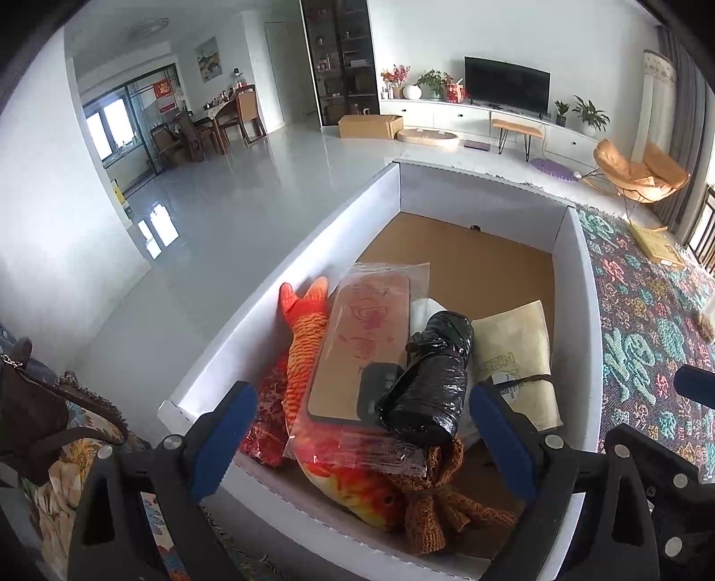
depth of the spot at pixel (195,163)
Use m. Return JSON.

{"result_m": 3.17}

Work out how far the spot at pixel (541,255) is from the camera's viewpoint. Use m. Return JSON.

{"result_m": 0.38}

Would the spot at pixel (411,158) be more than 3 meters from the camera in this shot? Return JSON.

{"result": false}

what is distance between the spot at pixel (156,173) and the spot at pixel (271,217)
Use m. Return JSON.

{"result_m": 3.61}

